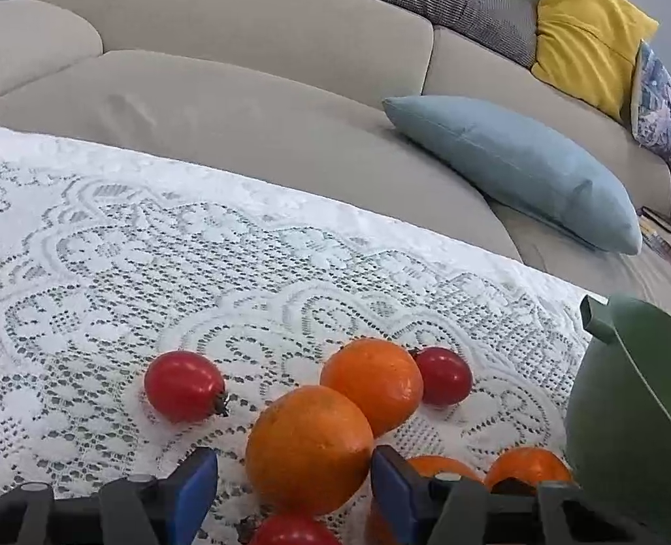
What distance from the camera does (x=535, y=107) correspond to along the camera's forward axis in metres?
1.20

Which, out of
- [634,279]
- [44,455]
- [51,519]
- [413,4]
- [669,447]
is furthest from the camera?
[413,4]

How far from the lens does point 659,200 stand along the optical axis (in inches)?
54.07

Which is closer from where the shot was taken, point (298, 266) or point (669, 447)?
point (669, 447)

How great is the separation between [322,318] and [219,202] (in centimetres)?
14.6

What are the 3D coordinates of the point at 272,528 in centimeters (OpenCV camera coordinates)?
(-1.8, 7.8, 13.3)

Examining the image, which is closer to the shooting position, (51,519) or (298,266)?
(51,519)

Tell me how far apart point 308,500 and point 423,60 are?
1.17m

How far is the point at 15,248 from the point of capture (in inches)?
9.32

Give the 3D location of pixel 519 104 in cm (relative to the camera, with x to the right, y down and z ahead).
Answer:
(49.5, -46.0, 119.3)

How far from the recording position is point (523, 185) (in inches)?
27.38

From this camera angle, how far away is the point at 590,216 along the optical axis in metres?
0.66

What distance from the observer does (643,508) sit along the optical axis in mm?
176

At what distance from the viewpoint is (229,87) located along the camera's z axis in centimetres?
68.2

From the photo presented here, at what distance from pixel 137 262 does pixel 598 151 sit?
1.39m

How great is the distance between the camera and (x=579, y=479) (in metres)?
0.22

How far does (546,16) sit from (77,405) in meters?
1.49

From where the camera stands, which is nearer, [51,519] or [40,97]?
[51,519]

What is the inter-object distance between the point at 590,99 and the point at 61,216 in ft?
4.69

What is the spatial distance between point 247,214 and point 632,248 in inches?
23.20

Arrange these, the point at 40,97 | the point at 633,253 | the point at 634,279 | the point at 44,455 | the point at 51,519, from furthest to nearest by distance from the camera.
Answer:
the point at 634,279 → the point at 633,253 → the point at 40,97 → the point at 44,455 → the point at 51,519

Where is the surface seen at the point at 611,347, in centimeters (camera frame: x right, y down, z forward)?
(13.8, 3.2, 21.2)

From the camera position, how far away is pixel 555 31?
1.17 meters
